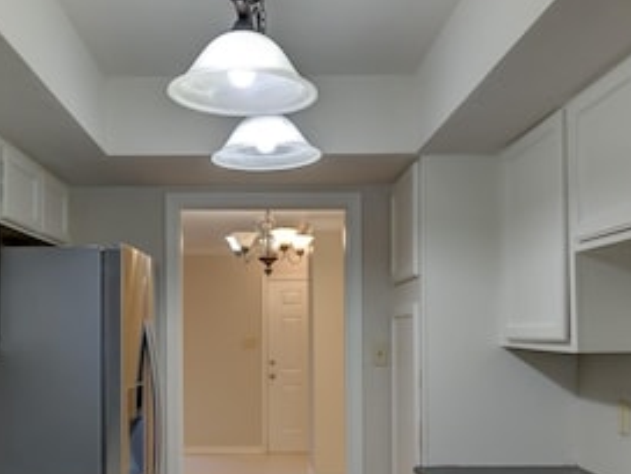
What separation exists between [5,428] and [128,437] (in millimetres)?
442

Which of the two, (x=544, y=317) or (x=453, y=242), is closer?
(x=544, y=317)

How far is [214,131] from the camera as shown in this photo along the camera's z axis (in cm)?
296

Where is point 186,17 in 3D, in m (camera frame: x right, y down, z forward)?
(-0.45, -0.73, 2.44)

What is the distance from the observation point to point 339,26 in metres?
2.59

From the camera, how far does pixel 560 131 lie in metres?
2.41

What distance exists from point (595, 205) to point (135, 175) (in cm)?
200

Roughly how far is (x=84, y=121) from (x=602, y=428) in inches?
87.3

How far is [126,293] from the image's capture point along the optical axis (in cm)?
252

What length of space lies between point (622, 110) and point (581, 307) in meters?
0.61

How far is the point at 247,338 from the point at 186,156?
5.41m

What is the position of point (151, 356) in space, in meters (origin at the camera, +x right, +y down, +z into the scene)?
(-0.70, 0.51, 2.86)

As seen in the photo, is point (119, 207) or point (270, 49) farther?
point (119, 207)

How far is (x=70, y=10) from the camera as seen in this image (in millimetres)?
2349

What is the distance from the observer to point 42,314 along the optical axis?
243 cm

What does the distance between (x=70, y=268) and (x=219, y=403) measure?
5860 mm

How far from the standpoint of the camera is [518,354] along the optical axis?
2.90 m

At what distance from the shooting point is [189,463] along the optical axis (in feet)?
24.2

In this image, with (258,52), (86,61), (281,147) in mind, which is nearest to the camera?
(258,52)

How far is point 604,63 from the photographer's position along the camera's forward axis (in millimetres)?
2059

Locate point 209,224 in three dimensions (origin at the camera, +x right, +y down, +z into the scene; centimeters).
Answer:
(-99, -10, 643)

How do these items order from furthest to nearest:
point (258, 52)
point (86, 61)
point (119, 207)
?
point (119, 207) → point (86, 61) → point (258, 52)
